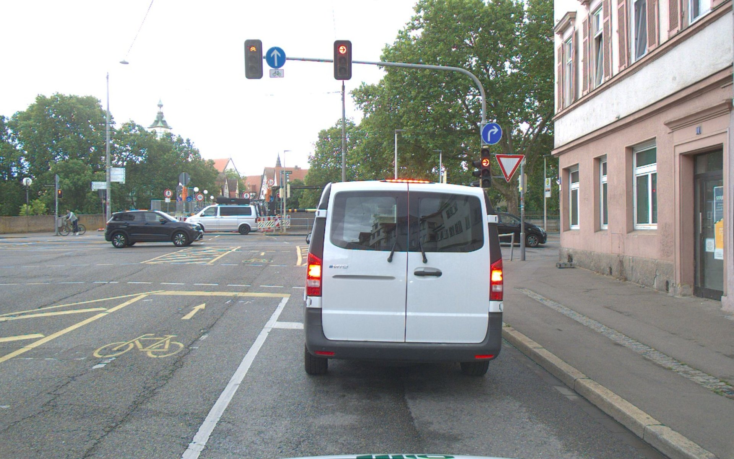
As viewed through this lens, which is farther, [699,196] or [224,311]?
[699,196]

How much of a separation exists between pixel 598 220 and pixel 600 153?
1692mm

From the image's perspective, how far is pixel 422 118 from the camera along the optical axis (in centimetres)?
4779

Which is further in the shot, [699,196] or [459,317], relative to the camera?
[699,196]

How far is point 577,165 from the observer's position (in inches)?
710

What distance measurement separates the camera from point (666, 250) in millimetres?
12130

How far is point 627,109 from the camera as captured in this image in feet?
46.0

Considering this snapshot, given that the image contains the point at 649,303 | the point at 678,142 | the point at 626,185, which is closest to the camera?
the point at 649,303

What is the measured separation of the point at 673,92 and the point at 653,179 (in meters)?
2.07

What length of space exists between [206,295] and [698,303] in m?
8.80

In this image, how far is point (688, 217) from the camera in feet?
37.4

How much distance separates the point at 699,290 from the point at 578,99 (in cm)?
762

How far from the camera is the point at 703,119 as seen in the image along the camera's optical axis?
10570mm

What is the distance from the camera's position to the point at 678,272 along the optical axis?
11.5 meters

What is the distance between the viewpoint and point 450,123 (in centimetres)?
4163

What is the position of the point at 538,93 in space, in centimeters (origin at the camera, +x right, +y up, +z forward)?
(1190, 910, 4440)

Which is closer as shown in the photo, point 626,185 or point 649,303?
point 649,303

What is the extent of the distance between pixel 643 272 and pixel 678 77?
3.97m

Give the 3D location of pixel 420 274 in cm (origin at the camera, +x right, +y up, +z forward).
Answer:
(41, -41, 538)

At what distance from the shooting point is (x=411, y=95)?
41.5 metres

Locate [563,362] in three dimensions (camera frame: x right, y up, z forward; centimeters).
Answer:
(202, -138, 653)

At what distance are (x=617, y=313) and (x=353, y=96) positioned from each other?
123 feet

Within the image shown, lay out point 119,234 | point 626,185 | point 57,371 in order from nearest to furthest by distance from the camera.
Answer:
point 57,371 < point 626,185 < point 119,234
